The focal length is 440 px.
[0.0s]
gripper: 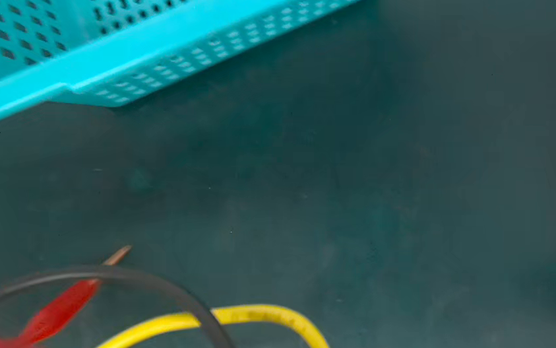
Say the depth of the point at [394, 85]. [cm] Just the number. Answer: 26.9
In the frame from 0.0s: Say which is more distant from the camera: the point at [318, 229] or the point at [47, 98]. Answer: point at [318, 229]
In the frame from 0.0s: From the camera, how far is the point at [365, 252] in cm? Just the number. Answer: 25.4
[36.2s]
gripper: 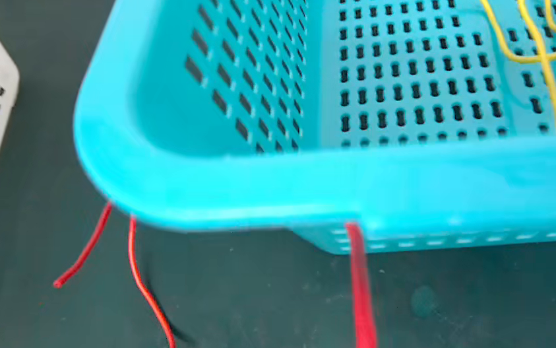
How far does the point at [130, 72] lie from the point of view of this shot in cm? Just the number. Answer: 12.0
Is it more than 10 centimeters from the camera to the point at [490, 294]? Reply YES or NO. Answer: YES
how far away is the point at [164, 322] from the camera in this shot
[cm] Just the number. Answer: 25.9
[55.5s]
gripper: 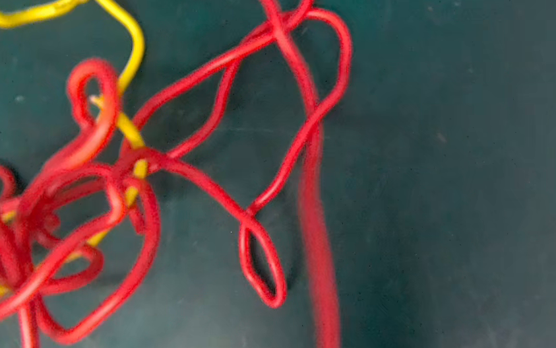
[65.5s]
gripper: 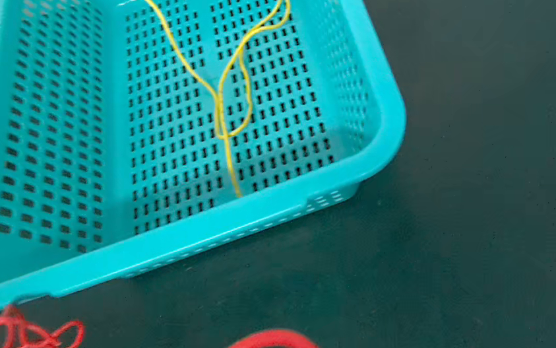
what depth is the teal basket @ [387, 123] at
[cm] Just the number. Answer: 22.4
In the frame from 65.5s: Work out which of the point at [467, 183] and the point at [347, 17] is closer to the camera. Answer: point at [347, 17]
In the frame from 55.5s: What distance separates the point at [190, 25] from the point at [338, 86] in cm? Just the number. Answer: 4.7
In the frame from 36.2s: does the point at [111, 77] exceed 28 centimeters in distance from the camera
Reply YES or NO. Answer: NO
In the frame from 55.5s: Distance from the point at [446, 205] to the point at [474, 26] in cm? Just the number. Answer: 4.8
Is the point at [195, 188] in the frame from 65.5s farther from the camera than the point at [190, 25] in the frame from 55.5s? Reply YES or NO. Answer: YES
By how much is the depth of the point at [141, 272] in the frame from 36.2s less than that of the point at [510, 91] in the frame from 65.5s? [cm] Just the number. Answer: 4.8
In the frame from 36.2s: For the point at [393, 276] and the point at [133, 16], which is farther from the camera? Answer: point at [393, 276]
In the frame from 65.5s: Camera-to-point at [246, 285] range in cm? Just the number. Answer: 32.6
